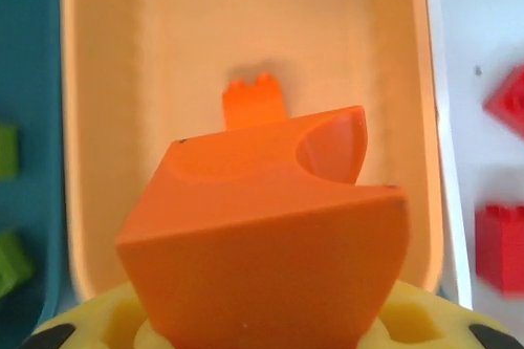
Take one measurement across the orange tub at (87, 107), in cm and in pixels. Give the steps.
Physical size ≈ 16.4 cm
Edge pixels: (64, 89), (432, 78)
Size in the image = √((432 − 64)² + (89 − 78)²) = 368 px
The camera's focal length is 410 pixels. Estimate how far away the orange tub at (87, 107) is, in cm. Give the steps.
Distance = focal length × physical size ÷ size in the image = 410 × 16.4 ÷ 368 = 18.3 cm
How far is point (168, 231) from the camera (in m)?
0.052
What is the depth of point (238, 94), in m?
0.219
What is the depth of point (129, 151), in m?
0.231
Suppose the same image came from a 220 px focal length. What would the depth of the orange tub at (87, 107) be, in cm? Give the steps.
Distance = focal length × physical size ÷ size in the image = 220 × 16.4 ÷ 368 = 9.8 cm
